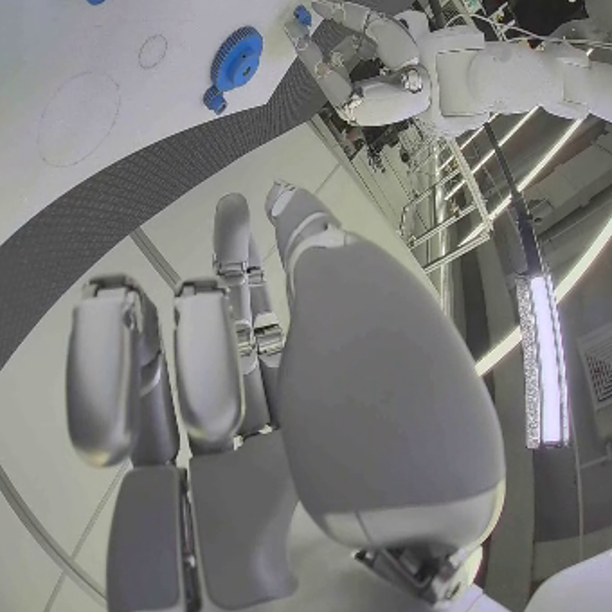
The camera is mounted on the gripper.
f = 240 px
Q1. Which of these is closer to the viewer: pixel (119, 224) or pixel (279, 71)?
A. pixel (119, 224) B. pixel (279, 71)
A1. A

Q2. In terms of distance from the camera, does pixel (215, 53) exceed pixel (274, 89)?
A. Yes B. No
A2. B

Q3. Compare the depth of pixel (256, 107) and pixel (463, 162). Which is farther?
A. pixel (463, 162) B. pixel (256, 107)
A3. A

Q4. Give me the range from the camera to pixel (348, 198).
A. 2237 mm B. 1196 mm
A4. B

Q5. Kindly provide the distance between pixel (348, 198) and pixel (215, 53).
A. 679 mm B. 1111 mm
A5. B

Q6. From pixel (463, 162), how far is pixel (119, 224)?
A. 2917 mm B. 1381 mm
A6. B

Q7. Distance of pixel (279, 71) relative to pixel (274, 89)?
A. 148 mm B. 40 mm C. 77 mm D. 287 mm
A7. B

